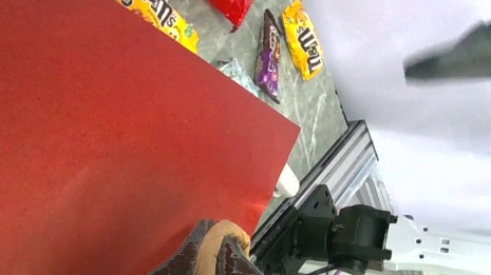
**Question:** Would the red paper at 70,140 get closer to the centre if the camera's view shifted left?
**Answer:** yes

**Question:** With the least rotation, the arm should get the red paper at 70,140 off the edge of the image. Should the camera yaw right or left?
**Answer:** right

